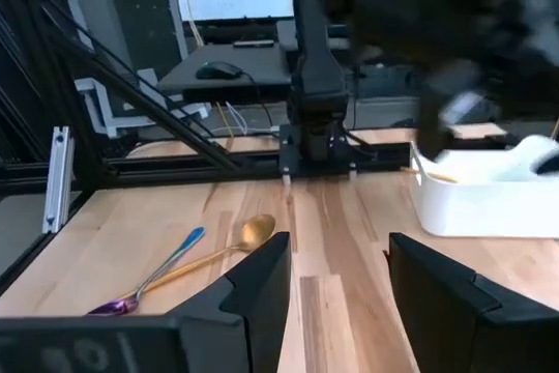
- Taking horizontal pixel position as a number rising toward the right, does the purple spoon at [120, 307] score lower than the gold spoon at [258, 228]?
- Yes
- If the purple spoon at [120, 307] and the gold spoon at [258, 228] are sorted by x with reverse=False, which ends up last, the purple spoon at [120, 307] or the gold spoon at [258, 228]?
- The gold spoon
